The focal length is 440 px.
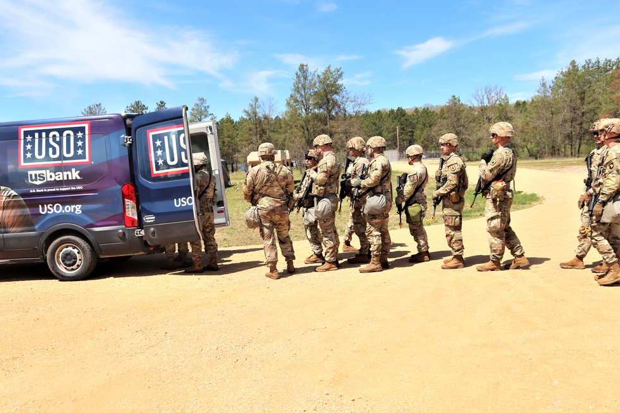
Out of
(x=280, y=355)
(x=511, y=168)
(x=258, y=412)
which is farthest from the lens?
(x=511, y=168)

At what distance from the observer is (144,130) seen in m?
6.39

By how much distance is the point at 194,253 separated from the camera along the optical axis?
7036mm

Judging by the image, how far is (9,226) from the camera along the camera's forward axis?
21.2ft

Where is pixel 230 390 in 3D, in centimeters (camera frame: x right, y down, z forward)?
(-59, 137, 326)

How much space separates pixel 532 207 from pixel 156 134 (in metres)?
11.9

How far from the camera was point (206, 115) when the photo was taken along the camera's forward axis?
48.2 m

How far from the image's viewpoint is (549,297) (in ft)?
15.5

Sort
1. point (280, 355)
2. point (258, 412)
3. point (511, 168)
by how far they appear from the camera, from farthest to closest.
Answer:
point (511, 168), point (280, 355), point (258, 412)

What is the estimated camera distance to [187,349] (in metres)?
4.02

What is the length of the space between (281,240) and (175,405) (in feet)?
12.3

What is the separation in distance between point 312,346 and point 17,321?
347 cm

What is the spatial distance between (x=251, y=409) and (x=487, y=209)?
168 inches

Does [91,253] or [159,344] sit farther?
[91,253]

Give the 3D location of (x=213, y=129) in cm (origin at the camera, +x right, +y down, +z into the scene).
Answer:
(-204, -162, 926)

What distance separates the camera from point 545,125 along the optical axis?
50.4 meters

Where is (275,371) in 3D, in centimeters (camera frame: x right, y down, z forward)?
(-28, 132, 351)

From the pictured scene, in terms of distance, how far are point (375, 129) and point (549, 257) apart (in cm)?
7215

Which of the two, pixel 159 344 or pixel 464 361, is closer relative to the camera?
pixel 464 361

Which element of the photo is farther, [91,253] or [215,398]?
[91,253]

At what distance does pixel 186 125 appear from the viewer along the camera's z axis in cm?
616

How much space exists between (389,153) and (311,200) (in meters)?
59.0

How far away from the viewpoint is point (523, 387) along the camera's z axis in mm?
2995
